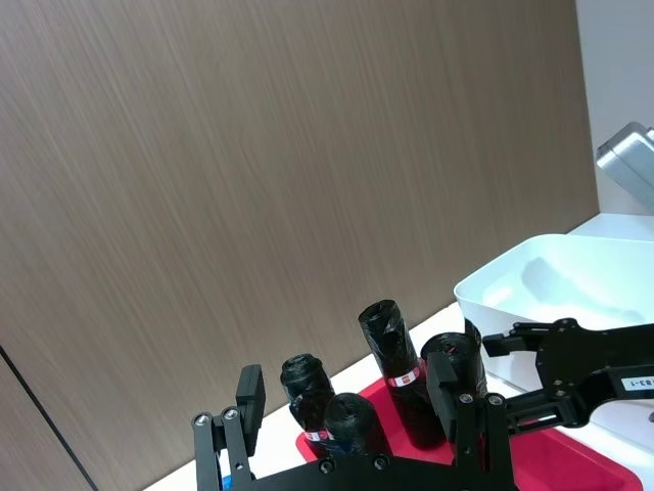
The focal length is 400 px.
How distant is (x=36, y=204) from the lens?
1.424 feet

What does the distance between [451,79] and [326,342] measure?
45.9 centimetres

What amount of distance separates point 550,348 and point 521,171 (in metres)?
0.528

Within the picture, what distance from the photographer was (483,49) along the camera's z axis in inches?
26.11

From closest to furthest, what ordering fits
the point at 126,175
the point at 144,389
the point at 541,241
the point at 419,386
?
the point at 419,386 → the point at 126,175 → the point at 144,389 → the point at 541,241

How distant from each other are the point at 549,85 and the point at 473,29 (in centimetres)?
20.1

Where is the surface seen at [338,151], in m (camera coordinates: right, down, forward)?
(0.014, -0.128, 0.578)

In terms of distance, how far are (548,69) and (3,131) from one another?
0.829 m

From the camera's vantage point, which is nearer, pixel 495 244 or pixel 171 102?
pixel 171 102

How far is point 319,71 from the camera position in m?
0.550

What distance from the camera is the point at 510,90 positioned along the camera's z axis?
700 mm

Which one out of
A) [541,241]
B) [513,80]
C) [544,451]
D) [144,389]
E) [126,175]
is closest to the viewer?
[544,451]

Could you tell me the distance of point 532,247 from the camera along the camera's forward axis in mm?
571

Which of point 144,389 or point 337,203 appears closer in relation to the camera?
point 144,389

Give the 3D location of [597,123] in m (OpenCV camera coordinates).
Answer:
(0.526, -0.231, 0.783)

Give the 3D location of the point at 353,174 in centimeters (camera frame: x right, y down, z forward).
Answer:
(3.5, -9.8, 59.3)

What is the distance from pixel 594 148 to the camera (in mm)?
806

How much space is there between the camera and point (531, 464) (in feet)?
1.185

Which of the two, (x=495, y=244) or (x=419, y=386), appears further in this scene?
(x=495, y=244)

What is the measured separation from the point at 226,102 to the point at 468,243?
0.460 meters

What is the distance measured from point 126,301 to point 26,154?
191 mm

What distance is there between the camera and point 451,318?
666mm

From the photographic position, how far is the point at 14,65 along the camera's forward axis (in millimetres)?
413
